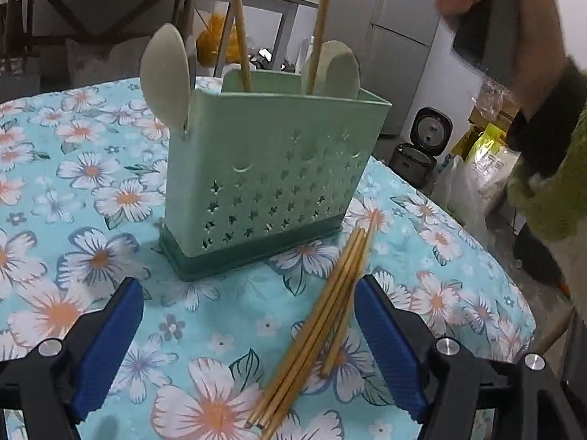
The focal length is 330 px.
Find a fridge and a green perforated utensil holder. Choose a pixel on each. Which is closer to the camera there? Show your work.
Fridge: at (384, 16), depth ≈ 163.1 cm
Green perforated utensil holder: at (264, 173), depth ≈ 22.4 cm
Compare the depths: 22.4 < 163.1
Answer: green perforated utensil holder
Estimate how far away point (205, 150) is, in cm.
18.7
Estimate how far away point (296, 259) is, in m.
0.274
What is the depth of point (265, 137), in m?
0.206
